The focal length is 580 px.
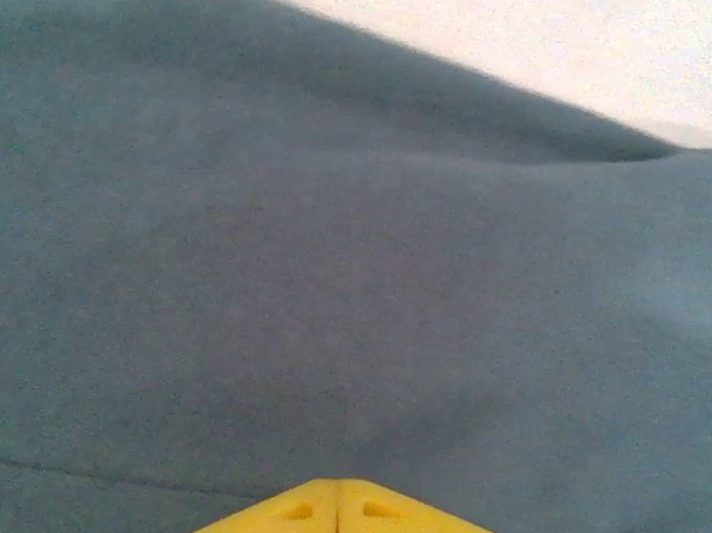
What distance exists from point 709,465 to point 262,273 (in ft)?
0.403

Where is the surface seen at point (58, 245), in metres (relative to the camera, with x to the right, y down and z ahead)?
(-0.064, -0.004, 0.122)

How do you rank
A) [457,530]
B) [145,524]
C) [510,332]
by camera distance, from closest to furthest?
[457,530]
[145,524]
[510,332]

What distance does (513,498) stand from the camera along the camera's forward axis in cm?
13.7

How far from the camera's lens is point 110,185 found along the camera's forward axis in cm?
12.4

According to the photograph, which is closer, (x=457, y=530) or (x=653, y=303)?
(x=457, y=530)

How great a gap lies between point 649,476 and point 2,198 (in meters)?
0.164

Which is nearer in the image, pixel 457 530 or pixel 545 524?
pixel 457 530

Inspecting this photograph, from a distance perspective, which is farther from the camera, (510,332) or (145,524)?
(510,332)

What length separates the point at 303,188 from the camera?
0.434 ft

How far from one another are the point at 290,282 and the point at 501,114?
65 millimetres

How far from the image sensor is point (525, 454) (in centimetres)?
13.9

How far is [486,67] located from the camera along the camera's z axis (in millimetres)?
142

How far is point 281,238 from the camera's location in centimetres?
13.1

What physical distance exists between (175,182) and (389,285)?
0.175 feet

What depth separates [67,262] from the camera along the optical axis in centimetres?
12.2

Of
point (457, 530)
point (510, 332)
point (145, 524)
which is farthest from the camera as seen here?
point (510, 332)

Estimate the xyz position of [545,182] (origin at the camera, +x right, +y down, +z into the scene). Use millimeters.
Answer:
(46, -20, 144)

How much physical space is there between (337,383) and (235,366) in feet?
0.076

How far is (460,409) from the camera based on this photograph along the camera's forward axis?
0.137m

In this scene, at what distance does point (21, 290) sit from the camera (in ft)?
0.393

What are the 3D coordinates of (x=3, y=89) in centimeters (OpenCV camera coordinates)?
(-7.5, -3.8, 12.1)

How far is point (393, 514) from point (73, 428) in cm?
7.8
